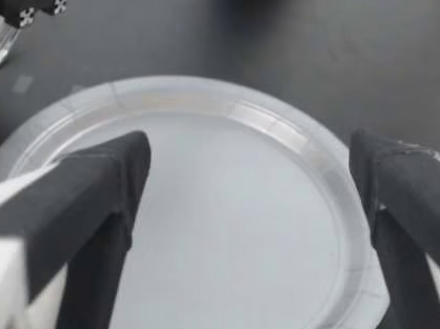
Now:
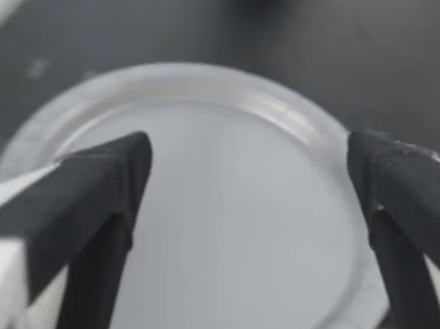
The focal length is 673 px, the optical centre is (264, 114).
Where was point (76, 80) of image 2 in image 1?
[63, 94]
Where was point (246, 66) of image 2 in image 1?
[235, 79]
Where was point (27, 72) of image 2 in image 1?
[13, 87]
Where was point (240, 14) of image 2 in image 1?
[228, 29]
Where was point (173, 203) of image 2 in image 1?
[161, 212]
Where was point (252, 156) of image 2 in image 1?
[241, 165]
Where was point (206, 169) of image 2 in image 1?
[195, 179]
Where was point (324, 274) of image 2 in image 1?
[318, 281]
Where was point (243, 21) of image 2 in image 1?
[232, 36]
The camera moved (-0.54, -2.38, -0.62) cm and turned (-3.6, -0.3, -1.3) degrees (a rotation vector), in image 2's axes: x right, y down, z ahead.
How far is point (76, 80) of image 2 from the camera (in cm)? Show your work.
In image 1: (63, 94)
Lens distortion: small
Corrected for the turn = (63, 94) rotated by (3.6, 0.3, 1.3) degrees = (67, 47)
Parallax in y = 47 − 80 = -33 px
Pixels from centre = 47 − 114 = -67 px
Depth = (focal length × move down − pixels from centre × move ahead) ÷ parallax = (673 × (-2.38) − (-67) × (-0.62)) ÷ (-33) = (-1601.74 − 41.54) ÷ (-33) = -1643.28 ÷ (-33) = 49.8 cm
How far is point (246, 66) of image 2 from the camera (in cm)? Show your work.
In image 1: (235, 79)
Lens distortion: small
Corrected for the turn = (235, 79) rotated by (3.6, 0.3, 1.3) degrees = (240, 36)
Parallax in y = 36 − 66 = -30 px
Pixels from centre = 36 − 114 = -78 px
Depth = (focal length × move down − pixels from centre × move ahead) ÷ parallax = (673 × (-2.38) − (-78) × (-0.62)) ÷ (-30) = (-1601.74 − 48.36) ÷ (-30) = -1650.1 ÷ (-30) = 55.0 cm
